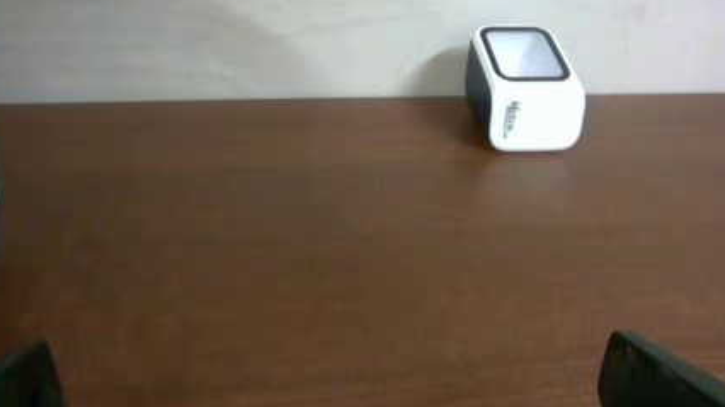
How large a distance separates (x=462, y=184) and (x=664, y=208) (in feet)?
0.538

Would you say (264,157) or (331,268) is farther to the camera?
(264,157)

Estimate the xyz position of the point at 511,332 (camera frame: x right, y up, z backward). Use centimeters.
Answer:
(8.9, -7.7, -34.1)

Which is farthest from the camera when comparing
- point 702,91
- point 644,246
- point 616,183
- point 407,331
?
point 702,91

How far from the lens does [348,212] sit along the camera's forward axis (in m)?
0.441

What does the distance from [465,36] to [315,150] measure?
0.740 feet

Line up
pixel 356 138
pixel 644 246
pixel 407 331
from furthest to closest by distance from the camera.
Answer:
pixel 356 138, pixel 644 246, pixel 407 331

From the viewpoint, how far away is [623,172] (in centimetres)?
51.4

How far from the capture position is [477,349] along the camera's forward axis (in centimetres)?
32.9

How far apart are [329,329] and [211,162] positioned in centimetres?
22.9

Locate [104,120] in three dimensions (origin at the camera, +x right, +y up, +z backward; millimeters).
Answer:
(-271, 87, -561)

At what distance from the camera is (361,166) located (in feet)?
1.647

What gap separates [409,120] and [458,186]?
133mm

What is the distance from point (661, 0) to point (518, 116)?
0.259 metres

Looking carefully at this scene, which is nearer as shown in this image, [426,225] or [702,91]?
[426,225]

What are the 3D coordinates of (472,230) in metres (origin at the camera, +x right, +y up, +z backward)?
(0.083, -0.020, -0.427)

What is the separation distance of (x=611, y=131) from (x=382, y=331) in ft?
1.258

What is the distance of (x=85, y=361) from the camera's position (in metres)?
0.304

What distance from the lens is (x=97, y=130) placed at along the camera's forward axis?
53.8 centimetres

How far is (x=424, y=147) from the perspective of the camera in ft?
1.769

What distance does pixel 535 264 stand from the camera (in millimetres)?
397

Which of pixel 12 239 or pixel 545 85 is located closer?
pixel 12 239

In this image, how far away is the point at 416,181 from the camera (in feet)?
1.585
